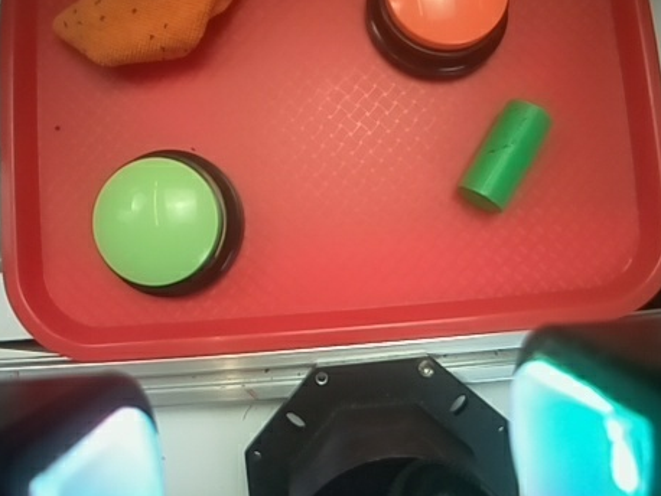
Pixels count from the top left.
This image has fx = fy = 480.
Is it wrong to say the green button located at column 160, row 224 isn't to the right of the small green cylinder located at column 505, row 155? no
If this image were displayed normally, would the green button located at column 160, row 224 show up on the right or left half? left
